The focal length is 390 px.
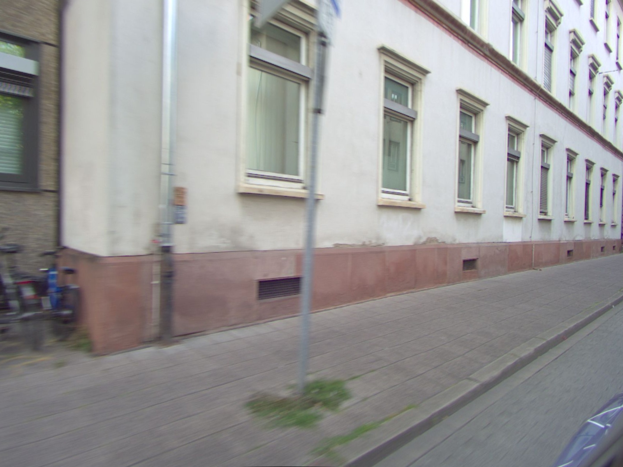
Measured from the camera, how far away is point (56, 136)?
17.4ft

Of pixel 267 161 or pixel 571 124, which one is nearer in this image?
pixel 267 161

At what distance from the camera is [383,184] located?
27.6 feet

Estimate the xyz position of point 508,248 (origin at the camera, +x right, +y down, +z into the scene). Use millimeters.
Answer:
(5514, 406, 11204)

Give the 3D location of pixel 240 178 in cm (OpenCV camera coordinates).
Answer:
(-92, -69, 495)

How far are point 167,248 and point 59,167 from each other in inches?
103

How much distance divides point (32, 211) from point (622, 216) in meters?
28.0

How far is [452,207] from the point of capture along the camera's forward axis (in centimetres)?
901

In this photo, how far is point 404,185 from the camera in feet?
26.8

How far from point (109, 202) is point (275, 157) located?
3092 millimetres

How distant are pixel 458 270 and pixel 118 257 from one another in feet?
24.6

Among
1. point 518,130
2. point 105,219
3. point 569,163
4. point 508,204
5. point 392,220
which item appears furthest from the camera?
point 569,163

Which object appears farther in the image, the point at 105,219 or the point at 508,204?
the point at 508,204

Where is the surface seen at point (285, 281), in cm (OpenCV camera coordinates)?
(-38, 67, 560)

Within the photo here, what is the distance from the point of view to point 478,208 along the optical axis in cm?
970

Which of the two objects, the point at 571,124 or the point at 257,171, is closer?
the point at 257,171

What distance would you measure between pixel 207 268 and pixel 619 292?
9271mm

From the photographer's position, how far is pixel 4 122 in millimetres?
4920

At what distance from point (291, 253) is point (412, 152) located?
3.94 m

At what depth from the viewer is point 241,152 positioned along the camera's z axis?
5941 millimetres

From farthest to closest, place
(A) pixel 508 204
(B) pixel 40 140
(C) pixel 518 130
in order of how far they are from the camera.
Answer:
(C) pixel 518 130 → (A) pixel 508 204 → (B) pixel 40 140

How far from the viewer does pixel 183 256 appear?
14.4ft

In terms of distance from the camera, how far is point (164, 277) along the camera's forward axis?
4.17 m
